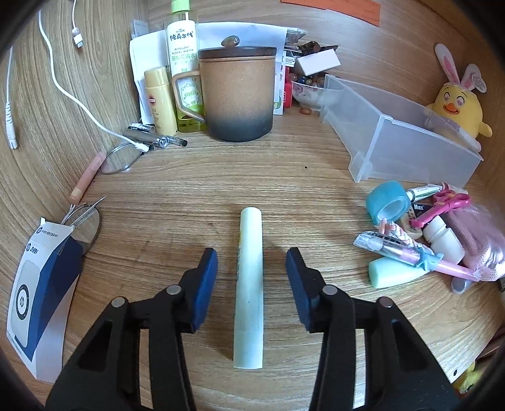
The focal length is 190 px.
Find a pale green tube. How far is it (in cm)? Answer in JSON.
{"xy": [249, 284], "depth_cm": 10.4}
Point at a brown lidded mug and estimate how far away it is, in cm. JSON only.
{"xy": [237, 94], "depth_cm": 17.8}
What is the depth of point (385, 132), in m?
0.134
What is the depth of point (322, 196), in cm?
16.8
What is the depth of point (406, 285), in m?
0.105
